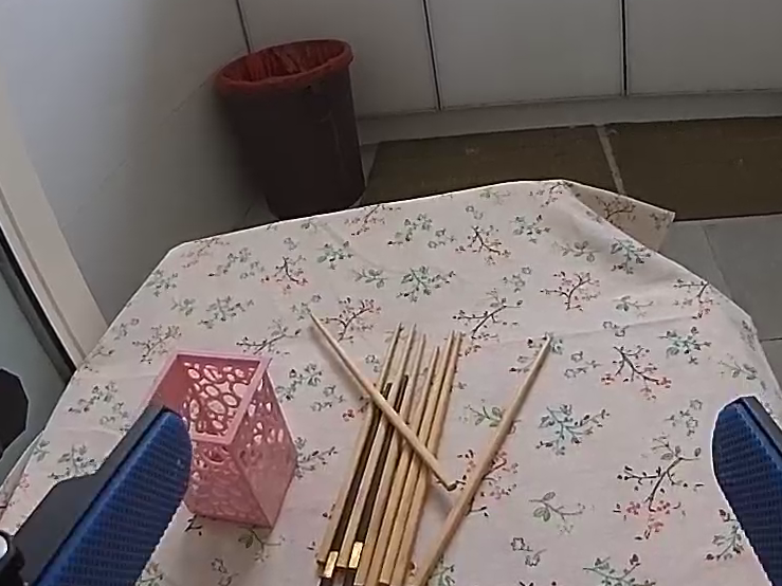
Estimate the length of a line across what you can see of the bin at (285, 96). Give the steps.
Physical span ≈ 22.8 cm
Edges: (236, 138), (355, 121)
Span in pixels = √((355 - 236)² + (138 - 121)²) = 120 px
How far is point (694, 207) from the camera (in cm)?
112.5
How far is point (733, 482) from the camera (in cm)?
10.5
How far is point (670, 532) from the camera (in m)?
0.367
